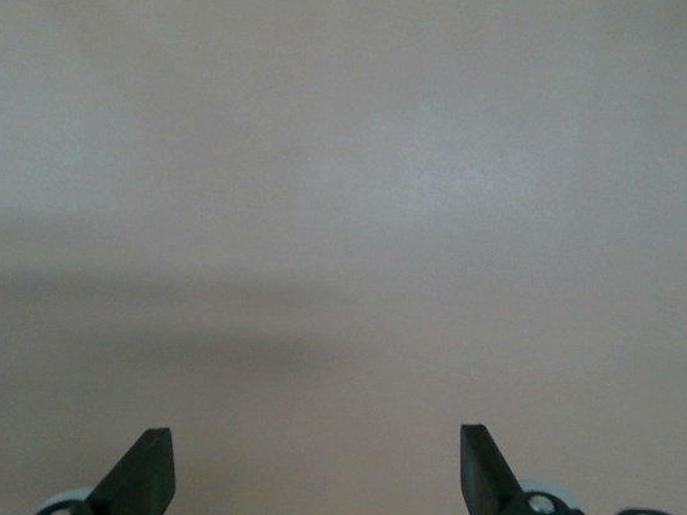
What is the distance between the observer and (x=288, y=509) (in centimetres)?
63.4

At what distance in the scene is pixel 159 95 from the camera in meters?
0.599

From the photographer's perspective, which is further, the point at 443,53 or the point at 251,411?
the point at 251,411

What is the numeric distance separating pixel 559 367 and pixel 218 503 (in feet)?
1.547

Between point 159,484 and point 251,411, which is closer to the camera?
point 159,484

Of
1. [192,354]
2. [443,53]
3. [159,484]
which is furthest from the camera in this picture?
[192,354]

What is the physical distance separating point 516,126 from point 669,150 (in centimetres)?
19.0

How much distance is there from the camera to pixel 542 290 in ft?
1.974

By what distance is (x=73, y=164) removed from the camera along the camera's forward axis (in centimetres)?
60.9

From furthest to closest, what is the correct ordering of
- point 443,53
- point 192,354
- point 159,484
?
point 192,354, point 443,53, point 159,484

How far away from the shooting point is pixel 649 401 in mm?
607

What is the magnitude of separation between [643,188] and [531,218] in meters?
0.142

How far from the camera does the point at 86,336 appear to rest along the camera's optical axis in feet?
2.055

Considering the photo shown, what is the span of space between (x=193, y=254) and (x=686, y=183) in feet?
2.014

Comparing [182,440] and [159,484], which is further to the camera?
[182,440]

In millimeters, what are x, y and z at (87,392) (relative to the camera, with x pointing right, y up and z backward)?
(-330, -174, -632)

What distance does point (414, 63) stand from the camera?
585 millimetres

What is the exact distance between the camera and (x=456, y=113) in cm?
58.8

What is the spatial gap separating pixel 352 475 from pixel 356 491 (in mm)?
23

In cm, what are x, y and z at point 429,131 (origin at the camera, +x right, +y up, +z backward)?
(10.4, 15.3, -59.1)

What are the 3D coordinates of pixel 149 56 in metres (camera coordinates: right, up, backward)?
(-0.237, 0.247, -0.596)

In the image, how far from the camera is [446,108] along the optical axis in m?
0.588

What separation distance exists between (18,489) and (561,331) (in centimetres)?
73.2
